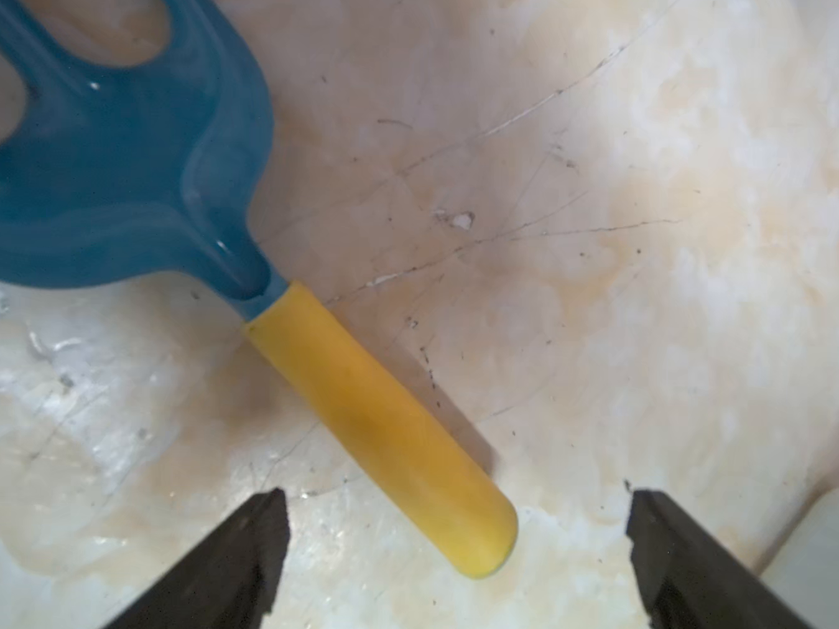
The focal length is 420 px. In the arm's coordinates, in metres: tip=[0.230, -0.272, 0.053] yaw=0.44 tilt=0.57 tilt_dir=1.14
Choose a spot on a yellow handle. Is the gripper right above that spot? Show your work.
Yellow handle: at (401, 446)
Where the gripper would land: (419, 464)
Gap right in the image: about -0.005 m
Gap up in the image: about 0.006 m
Image right, in the arm's axes = (cos(yaw), sin(yaw)) = (cos(0.44), sin(0.44)) = (0.905, 0.426)
Image up, in the arm's axes = (-sin(yaw), cos(yaw)) = (-0.426, 0.905)
Move = gap right * image right + gap up * image up = -0.005 * (0.905, 0.426) + 0.006 * (-0.426, 0.905) = (-0.007, 0.003) m
Target = tip + move = (0.230, -0.272) + (-0.007, 0.003) = (0.223, -0.269) m
Length of the move = sqrt((-0.007)^2 + 0.003^2) = 0.008 m
Lined up (within 0.02 m)? 0.008 < 0.02, so yes
